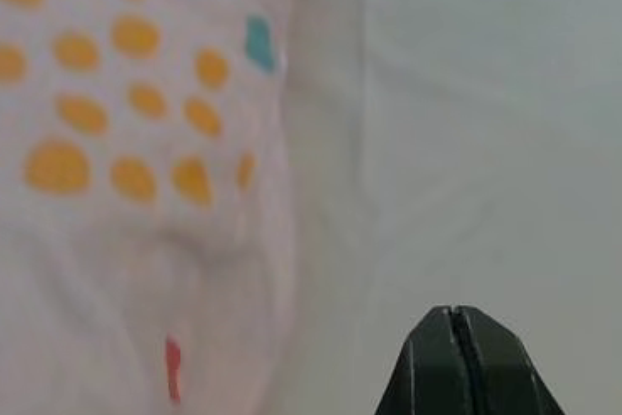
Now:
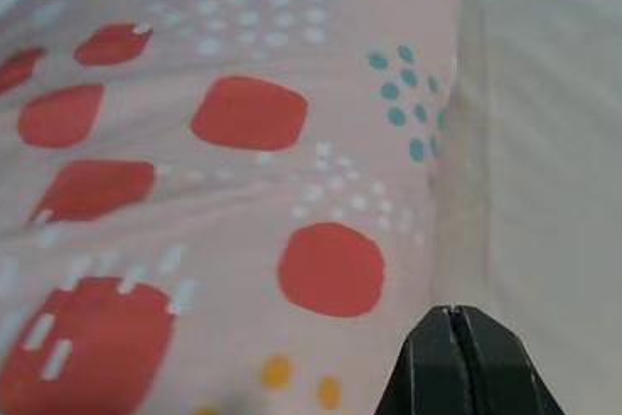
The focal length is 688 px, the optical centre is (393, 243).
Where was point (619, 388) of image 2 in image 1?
[519, 115]
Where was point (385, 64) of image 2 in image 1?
out of view
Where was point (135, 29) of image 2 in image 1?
out of view
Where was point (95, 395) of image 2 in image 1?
out of view
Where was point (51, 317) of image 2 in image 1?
out of view
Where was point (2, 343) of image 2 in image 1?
out of view
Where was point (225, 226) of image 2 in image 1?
out of view
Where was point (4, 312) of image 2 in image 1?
out of view
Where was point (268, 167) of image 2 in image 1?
out of view
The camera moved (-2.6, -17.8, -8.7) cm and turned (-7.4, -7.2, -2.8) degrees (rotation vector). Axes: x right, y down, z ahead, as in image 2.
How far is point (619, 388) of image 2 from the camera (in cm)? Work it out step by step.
Same point in image 1: (519, 115)
Lens distortion: small
With the camera's turn undone = (519, 115) rotated by (7.4, 7.2, 2.8) degrees = (626, 23)
Disparity in y = 23 − 388 = -365 px
Pixels from centre = 23 − 243 = -220 px
Depth = (focal length × move down − pixels from centre × move ahead) / disparity = (688 × (-17.8) − (-220) × (-8.7)) / (-365) = (-12246.4 − 1914) / (-365) = -14160.4 / (-365) = 38.8 cm
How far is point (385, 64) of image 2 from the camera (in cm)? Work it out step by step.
Same point in image 1: out of view, so can't triangulate
Estimated depth ≈ 42.5 cm
